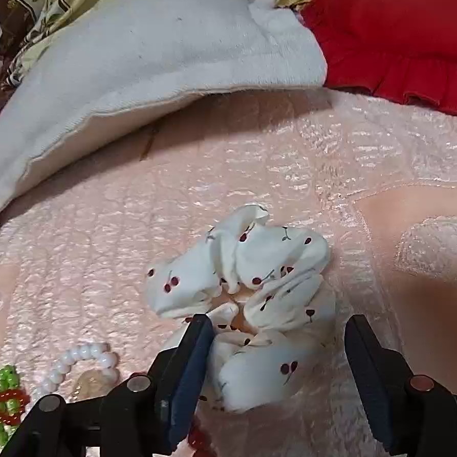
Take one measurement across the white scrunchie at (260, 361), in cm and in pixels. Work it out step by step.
Actual size ≈ 6.5 cm
Edges: (205, 235), (304, 381)
Size in the image = √((304 − 205)² + (381 − 235)²) = 176 px
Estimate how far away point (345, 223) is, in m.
0.160
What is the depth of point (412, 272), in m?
0.137
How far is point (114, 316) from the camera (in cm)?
17.0
